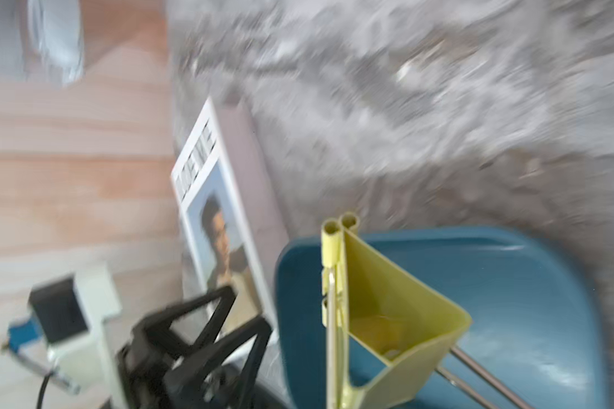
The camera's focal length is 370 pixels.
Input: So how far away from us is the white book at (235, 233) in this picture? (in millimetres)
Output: Depth: 432 millimetres.
